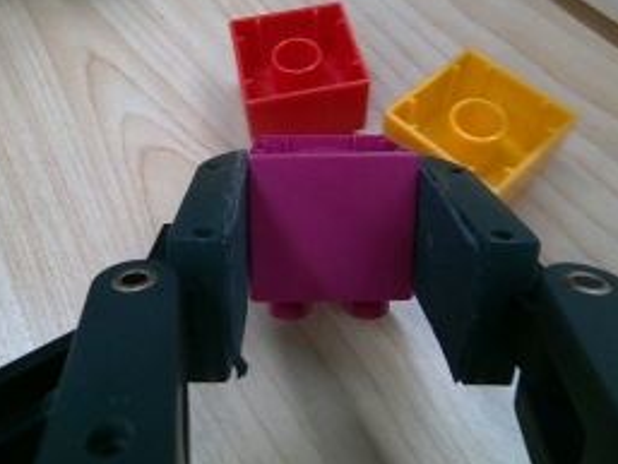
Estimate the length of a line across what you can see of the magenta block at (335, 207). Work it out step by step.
Real span ≈ 2.6 cm
Edge pixels: (335, 152), (335, 301)
Span in pixels = 301 - 152 = 149 px
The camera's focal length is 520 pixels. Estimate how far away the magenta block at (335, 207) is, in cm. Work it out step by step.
Distance from the camera = focal length * real span / span in pixels = 520 * 2.6 / 149 = 9.1 cm
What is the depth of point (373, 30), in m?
0.171
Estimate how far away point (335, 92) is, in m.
0.119
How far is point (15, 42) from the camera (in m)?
0.179
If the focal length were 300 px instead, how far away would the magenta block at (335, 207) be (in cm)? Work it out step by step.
Distance from the camera = focal length * real span / span in pixels = 300 * 2.6 / 149 = 5.2 cm
